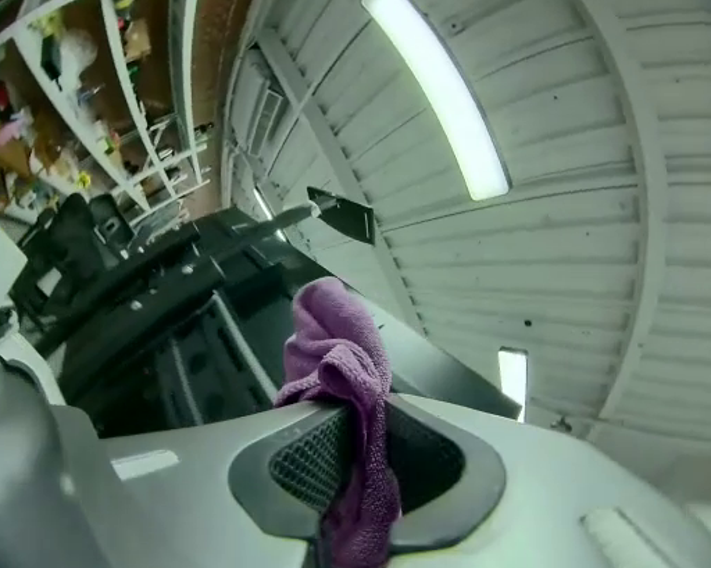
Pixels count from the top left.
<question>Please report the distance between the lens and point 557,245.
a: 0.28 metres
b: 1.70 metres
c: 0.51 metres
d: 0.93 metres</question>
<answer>d: 0.93 metres</answer>
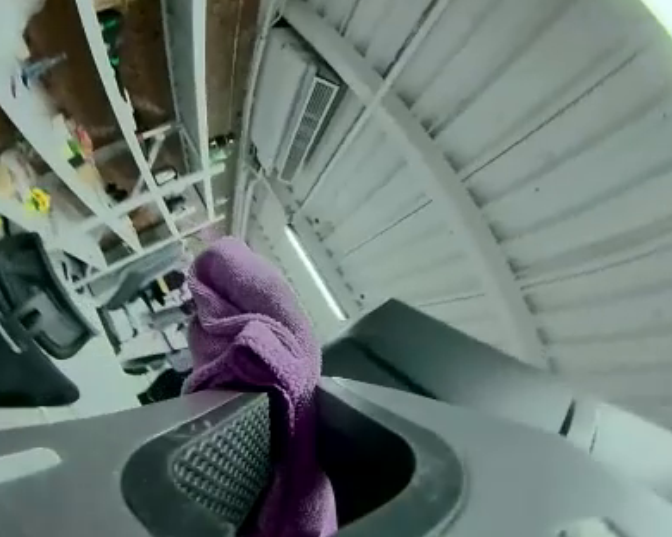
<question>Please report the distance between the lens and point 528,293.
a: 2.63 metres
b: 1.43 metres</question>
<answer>b: 1.43 metres</answer>
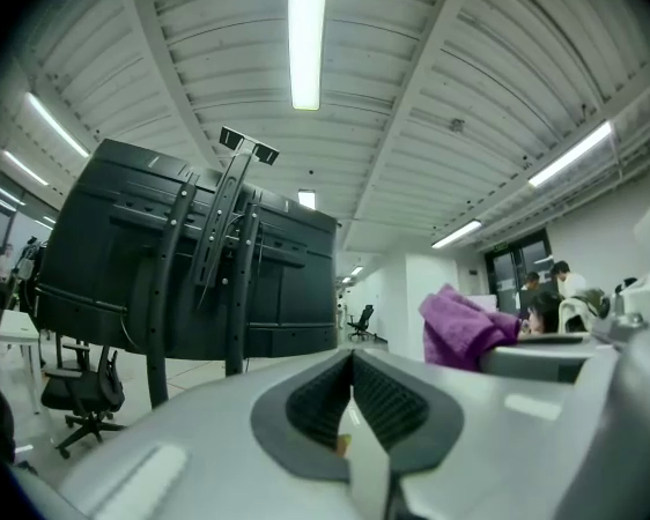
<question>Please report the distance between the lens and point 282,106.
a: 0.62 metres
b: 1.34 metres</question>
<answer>b: 1.34 metres</answer>
